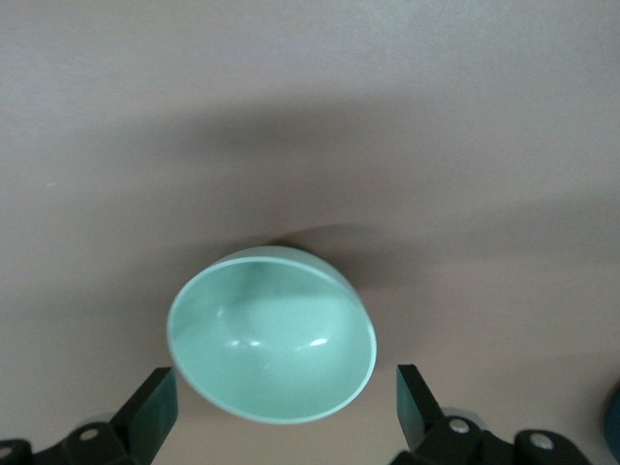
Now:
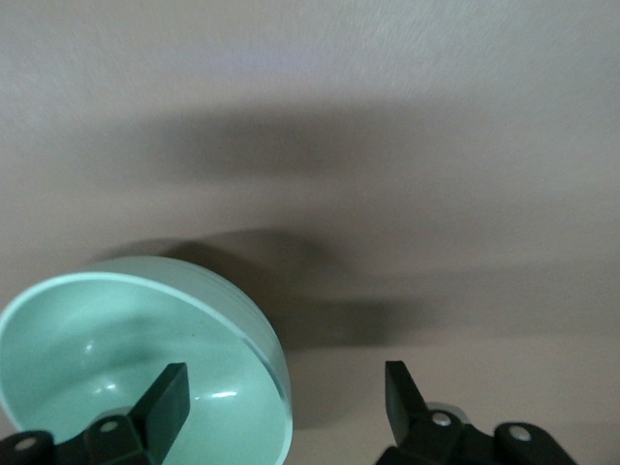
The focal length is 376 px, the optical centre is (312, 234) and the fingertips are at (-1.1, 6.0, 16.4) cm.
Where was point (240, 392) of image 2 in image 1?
[329, 339]
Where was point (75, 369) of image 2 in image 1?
[212, 329]
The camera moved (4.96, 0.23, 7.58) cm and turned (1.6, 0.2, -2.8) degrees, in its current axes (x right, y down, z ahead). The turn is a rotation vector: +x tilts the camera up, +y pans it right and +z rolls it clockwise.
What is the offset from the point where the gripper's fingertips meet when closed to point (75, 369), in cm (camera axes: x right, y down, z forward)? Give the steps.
In image 1: (212, 329)
Lens distortion: small
Without the rotation = (212, 329) rotated by (-1.6, -0.2, 2.8) degrees = (205, 335)
Parallax in x = 205 - 75 = 130 px
Pixels from centre = 205 - 312 = -107 px
Depth = (focal length * move right - pixels from centre * move ahead) / parallax = (376 * 4.96 - (-107) * 7.58) / 130 = (1864.96 - (-811.06)) / 130 = 2676.02 / 130 = 20.6 cm
Right of the camera ~ -13.2 cm
Down from the camera ~ 7.5 cm
Offset = (right, down, depth) - fingertips = (-13.2, 7.5, 20.6) - (-1.1, 6.0, 16.4) = (-12.1, 1.5, 4.2) cm
Between the fingers? no
